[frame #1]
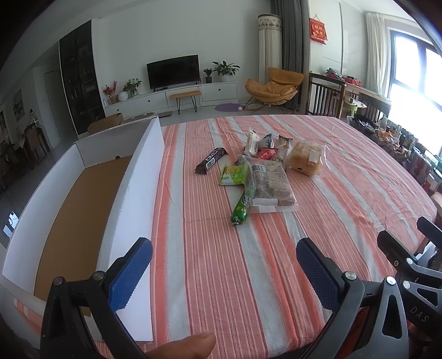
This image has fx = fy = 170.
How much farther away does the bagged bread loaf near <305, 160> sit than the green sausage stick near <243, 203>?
58mm.
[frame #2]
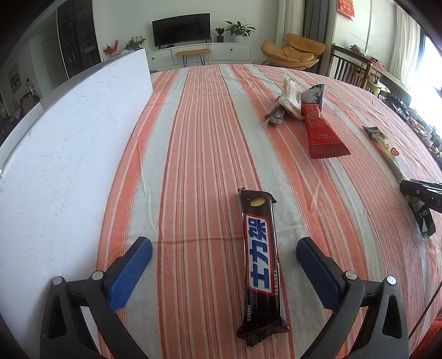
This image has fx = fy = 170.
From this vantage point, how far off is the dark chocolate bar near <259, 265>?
88mm.
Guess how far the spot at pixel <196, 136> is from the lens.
182mm.
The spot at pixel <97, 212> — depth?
110mm.
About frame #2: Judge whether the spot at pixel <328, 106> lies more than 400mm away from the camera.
Nope.
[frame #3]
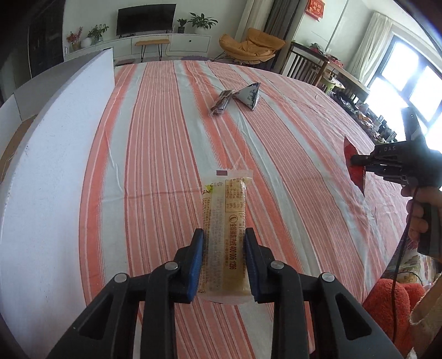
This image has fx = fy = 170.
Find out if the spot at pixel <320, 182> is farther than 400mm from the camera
Nope.
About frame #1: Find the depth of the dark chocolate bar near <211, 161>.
379mm.
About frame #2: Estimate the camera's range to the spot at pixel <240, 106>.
226mm.
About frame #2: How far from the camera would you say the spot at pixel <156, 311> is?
82mm.
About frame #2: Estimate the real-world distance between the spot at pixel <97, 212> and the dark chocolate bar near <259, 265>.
128mm.
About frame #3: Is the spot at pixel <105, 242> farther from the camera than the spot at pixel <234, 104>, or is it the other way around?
The spot at pixel <234, 104>.
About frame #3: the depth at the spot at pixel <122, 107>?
234mm.
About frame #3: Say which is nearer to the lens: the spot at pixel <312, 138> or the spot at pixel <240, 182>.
The spot at pixel <240, 182>.
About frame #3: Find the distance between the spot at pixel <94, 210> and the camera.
137mm.
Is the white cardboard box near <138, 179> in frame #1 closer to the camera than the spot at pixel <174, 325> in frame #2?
Nope.
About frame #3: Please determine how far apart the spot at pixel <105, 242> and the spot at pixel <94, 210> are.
38mm.
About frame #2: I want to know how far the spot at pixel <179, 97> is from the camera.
250mm.
